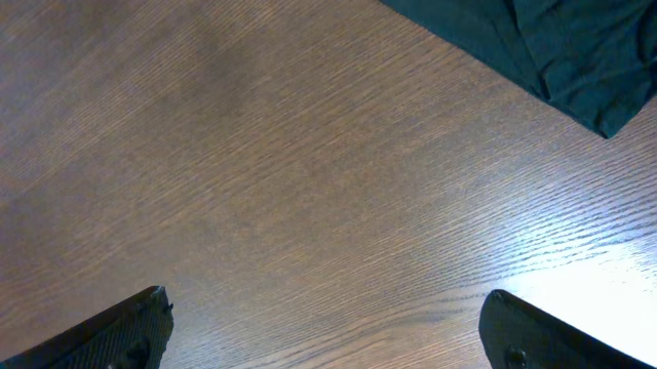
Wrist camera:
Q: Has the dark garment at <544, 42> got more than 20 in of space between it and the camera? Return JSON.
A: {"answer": false}
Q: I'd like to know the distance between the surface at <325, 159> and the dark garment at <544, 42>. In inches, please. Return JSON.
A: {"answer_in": 6.8}
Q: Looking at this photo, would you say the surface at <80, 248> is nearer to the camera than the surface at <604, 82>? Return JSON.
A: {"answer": false}
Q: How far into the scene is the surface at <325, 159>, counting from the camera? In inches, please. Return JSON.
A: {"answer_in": 10.5}
